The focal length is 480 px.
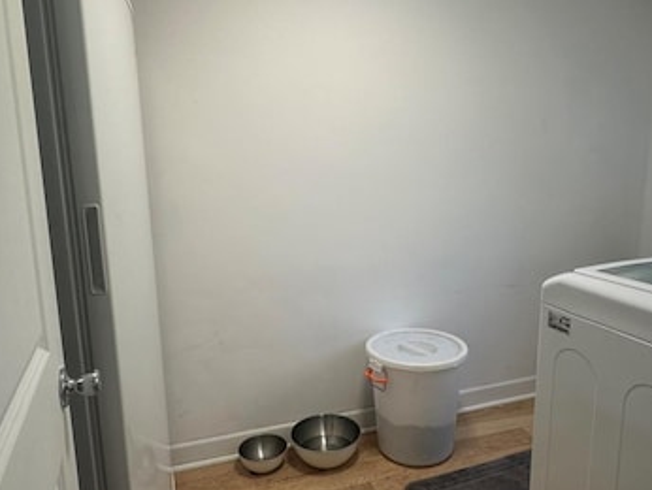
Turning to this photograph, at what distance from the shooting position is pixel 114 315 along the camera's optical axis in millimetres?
1144

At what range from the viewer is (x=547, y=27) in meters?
2.25

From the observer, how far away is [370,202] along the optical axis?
213 cm

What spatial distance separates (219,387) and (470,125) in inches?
64.0

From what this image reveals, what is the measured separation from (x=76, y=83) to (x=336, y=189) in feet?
3.89

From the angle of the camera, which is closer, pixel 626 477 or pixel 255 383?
pixel 626 477

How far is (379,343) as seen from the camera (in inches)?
83.1

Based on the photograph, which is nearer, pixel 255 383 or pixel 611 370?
pixel 611 370

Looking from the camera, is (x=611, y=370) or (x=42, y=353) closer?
(x=42, y=353)

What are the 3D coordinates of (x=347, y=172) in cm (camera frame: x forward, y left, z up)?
(208, -10, 32)

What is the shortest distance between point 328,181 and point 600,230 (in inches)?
61.4

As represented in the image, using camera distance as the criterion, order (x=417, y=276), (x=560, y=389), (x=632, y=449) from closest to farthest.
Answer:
(x=632, y=449) < (x=560, y=389) < (x=417, y=276)

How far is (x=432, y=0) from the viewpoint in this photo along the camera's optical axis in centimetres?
206

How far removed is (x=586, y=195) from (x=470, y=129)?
0.80 metres

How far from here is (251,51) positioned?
1883 millimetres

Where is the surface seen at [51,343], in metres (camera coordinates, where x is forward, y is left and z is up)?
(0.78, 0.43, -0.15)

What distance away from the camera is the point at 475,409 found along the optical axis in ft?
8.08

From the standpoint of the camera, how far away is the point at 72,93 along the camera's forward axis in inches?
41.0

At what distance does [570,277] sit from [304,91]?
4.19 feet

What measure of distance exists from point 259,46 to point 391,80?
576mm

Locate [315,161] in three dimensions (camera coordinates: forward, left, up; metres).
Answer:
(2.03, 0.04, 0.36)

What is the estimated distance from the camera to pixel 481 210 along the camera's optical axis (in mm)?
2307

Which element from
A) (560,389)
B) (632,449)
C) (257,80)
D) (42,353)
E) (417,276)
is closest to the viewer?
(42,353)
